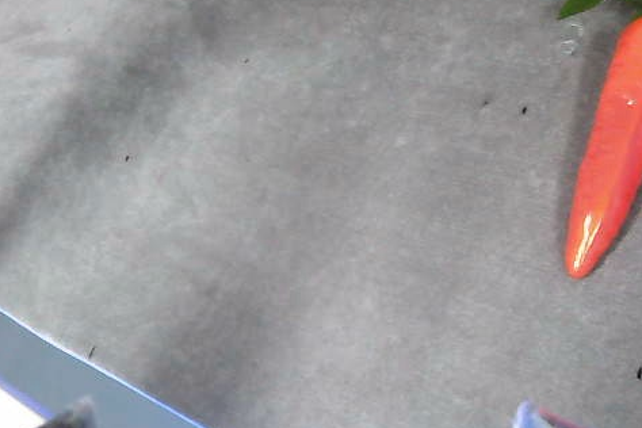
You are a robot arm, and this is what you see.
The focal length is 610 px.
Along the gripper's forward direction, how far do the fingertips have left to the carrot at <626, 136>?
about 0.197 m
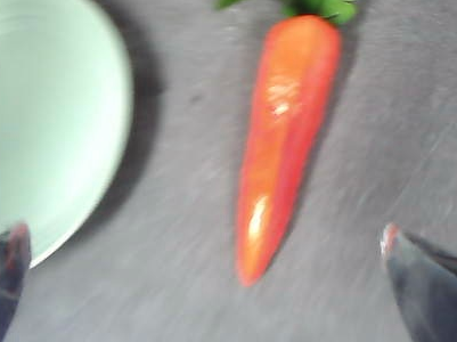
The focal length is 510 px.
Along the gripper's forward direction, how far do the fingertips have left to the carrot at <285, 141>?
about 0.125 m
